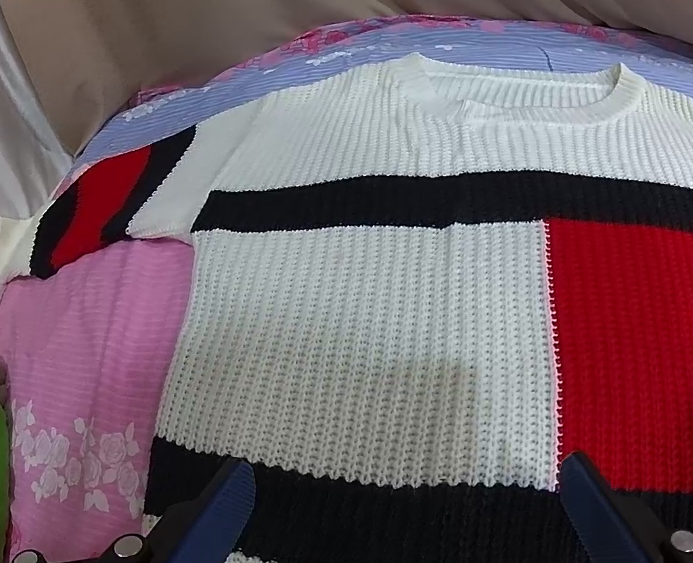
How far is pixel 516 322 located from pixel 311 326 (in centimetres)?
10.8

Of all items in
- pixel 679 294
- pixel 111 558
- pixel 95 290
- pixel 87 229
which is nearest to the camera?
pixel 111 558

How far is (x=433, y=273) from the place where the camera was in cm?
22.5

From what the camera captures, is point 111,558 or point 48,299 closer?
point 111,558

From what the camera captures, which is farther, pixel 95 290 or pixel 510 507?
pixel 95 290

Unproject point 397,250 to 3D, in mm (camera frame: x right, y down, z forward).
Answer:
(29, -18, 241)

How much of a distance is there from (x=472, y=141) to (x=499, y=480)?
22.9 centimetres

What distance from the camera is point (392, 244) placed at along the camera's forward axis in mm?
245

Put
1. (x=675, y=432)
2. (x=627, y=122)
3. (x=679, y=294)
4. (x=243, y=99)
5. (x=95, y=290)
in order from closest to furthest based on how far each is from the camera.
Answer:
1. (x=675, y=432)
2. (x=679, y=294)
3. (x=627, y=122)
4. (x=95, y=290)
5. (x=243, y=99)

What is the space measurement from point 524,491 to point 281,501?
112 mm

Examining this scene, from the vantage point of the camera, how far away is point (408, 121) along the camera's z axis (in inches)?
12.32

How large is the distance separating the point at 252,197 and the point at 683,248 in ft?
0.971

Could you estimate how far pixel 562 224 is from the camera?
0.224 m

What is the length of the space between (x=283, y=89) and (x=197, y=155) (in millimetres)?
106

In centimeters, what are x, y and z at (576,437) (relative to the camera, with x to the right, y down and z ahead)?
(10.3, 6.8, 15.6)

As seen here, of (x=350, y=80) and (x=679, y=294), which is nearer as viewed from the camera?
(x=679, y=294)

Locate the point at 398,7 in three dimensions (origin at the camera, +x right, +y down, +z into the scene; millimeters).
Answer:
(55, -386, 487)

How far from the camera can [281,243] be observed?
0.268 meters

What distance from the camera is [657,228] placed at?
206 millimetres

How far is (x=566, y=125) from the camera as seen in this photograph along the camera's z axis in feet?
0.903

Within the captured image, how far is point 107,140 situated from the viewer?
0.498 m

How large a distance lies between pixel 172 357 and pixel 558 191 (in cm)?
26.4

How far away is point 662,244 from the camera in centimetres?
19.9
